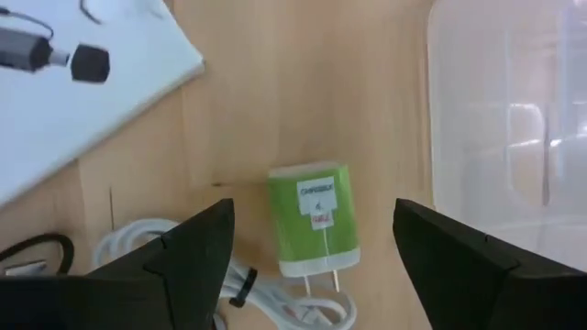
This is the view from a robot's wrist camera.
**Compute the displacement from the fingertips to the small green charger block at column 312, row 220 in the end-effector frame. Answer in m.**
left: 0.003, down: 0.009, forward: 0.011

